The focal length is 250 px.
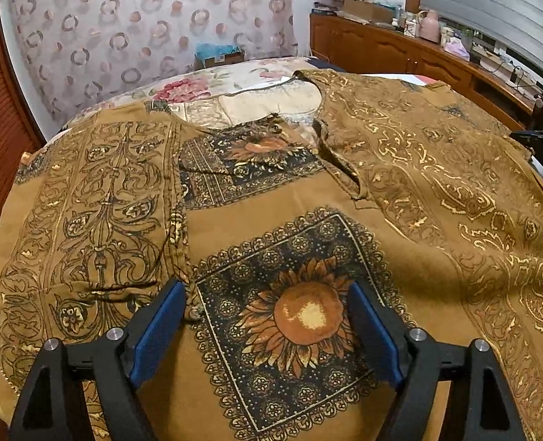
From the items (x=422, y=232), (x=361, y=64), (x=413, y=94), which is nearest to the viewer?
(x=422, y=232)

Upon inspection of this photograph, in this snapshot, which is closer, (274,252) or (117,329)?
(117,329)

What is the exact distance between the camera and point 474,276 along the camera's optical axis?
0.098 m

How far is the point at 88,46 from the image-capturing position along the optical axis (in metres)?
1.038

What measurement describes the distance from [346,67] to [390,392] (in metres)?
1.970

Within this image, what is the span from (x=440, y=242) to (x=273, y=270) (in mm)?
103

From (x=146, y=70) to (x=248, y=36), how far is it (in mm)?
810

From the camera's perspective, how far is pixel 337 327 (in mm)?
102

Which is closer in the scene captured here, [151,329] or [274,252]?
[151,329]

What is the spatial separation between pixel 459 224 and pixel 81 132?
0.323 meters

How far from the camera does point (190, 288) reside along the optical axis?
0.369 feet

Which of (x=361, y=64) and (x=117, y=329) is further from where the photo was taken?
(x=361, y=64)

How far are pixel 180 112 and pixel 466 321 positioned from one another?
11.42 inches

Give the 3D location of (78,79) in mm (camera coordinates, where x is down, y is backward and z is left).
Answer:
(-1036, -1164, 1397)

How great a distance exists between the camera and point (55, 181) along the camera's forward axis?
13.8cm

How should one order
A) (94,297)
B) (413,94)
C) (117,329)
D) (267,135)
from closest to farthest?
(117,329) → (94,297) → (267,135) → (413,94)

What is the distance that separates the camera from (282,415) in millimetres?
79

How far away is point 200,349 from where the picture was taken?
0.319 ft

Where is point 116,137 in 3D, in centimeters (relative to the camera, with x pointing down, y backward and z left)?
(-7.1, -17.3, 13.1)

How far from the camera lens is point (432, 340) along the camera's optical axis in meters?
0.064

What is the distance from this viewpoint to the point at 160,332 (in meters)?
0.078

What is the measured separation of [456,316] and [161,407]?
152 mm

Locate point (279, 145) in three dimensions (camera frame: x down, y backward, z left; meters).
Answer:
(-0.055, -0.178, -0.006)
